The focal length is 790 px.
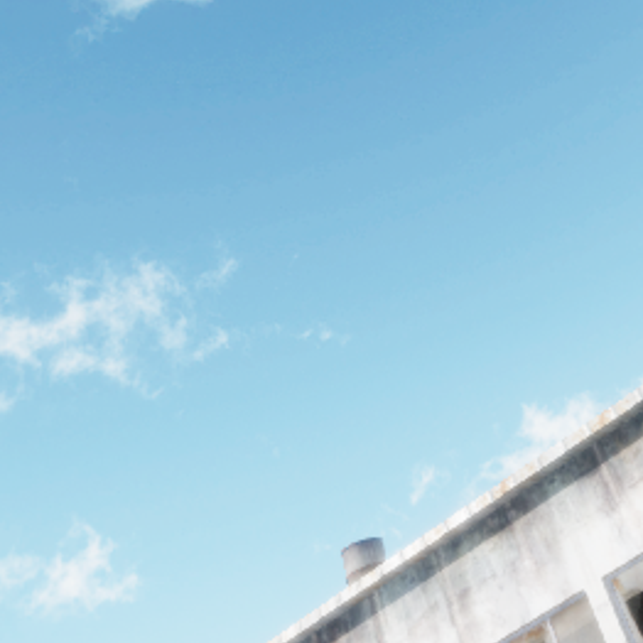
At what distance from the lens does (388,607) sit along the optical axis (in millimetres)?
16497

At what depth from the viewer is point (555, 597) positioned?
13841 millimetres

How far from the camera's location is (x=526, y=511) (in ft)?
47.9

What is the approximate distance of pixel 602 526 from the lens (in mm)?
13418

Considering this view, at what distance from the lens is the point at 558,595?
1381 centimetres

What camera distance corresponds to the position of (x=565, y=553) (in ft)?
45.4

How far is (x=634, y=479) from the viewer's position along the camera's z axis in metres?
13.1

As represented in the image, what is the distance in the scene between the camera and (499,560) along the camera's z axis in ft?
48.6

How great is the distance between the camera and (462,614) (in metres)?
15.2

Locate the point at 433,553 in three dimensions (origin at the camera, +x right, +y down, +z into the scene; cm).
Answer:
(231, 422, 1598)
